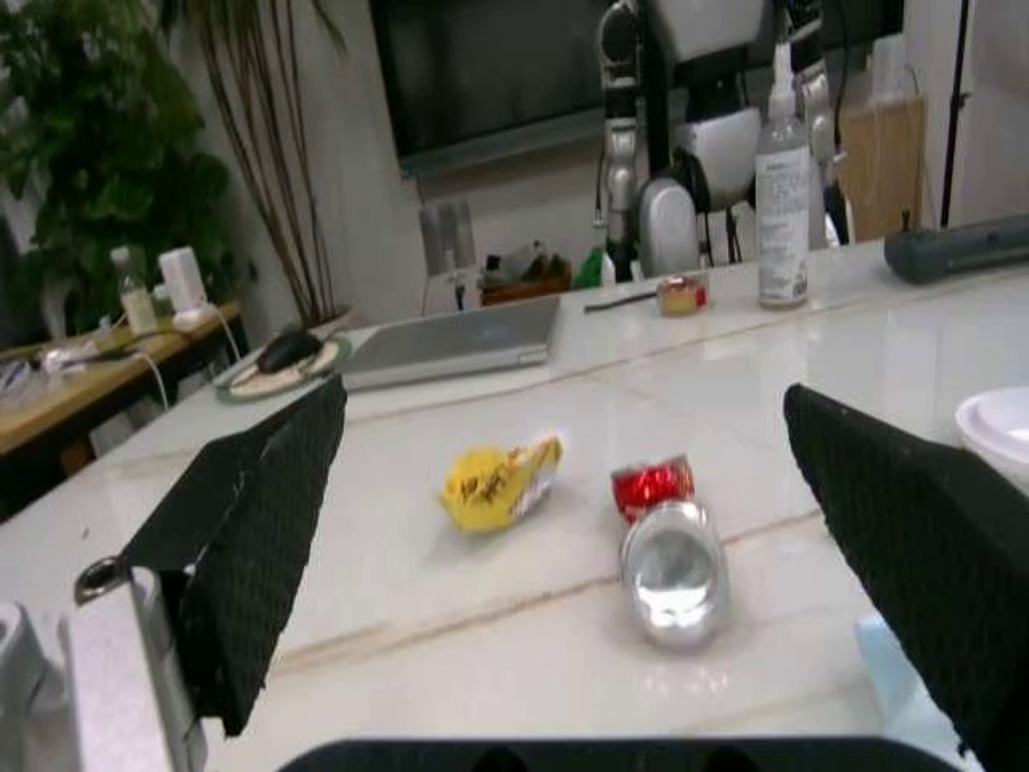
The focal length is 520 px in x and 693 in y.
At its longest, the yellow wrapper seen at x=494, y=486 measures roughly 8.8 cm.
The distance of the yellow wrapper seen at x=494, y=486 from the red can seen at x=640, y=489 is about 10.5 cm.
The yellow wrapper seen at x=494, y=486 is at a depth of 38.1 cm.
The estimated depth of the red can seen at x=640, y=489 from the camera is 34.1 cm.
